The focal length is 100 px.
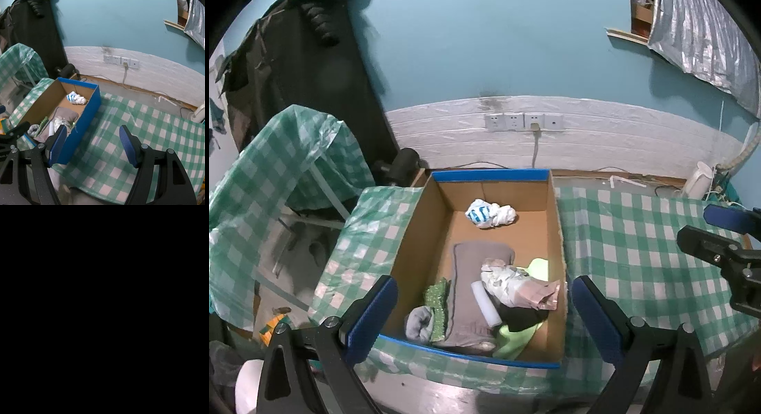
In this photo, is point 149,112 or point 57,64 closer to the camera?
point 149,112

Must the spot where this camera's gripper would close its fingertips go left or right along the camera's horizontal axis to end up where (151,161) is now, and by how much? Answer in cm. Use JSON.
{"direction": "right", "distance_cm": 5.0}

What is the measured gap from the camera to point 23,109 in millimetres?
457

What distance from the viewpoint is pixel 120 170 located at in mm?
263

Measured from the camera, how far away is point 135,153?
70 millimetres

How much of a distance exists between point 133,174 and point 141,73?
813mm

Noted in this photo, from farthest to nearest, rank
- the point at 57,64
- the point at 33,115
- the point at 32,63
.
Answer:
the point at 57,64 → the point at 32,63 → the point at 33,115

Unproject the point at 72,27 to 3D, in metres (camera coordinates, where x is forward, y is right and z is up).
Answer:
(0.701, -0.268, 0.732)

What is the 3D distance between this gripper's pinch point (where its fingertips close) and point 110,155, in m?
0.224

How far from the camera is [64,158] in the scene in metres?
0.252

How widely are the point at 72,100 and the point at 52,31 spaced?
85.2 centimetres

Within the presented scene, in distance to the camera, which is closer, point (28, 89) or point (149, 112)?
point (149, 112)

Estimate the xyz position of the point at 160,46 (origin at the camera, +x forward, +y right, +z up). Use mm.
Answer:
(560, 456, 428)

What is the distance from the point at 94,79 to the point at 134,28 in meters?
0.741

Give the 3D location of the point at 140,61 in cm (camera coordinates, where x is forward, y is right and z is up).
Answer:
(74.7, 33.6, 35.3)

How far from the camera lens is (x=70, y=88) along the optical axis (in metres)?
0.460

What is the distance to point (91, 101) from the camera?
33.6cm

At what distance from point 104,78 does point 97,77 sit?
91mm

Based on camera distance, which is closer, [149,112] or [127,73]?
[149,112]

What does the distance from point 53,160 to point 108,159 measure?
27.1 cm

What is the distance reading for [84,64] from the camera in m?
1.033

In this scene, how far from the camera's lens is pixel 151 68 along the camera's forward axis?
2.451 feet

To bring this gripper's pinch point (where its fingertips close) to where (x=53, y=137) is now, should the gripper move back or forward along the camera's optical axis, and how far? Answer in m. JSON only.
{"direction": "back", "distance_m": 0.046}

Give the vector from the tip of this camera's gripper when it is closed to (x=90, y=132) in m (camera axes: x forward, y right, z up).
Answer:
(0.232, -0.033, -0.080)

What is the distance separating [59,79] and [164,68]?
2.648ft

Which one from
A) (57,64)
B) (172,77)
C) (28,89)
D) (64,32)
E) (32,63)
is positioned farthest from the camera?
(28,89)
